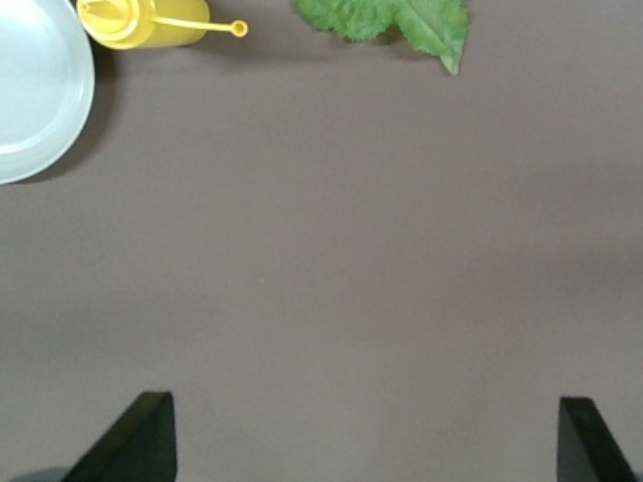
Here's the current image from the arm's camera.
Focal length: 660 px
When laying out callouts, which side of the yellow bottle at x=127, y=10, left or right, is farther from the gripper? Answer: left
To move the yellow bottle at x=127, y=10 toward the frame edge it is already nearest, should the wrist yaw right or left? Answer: right
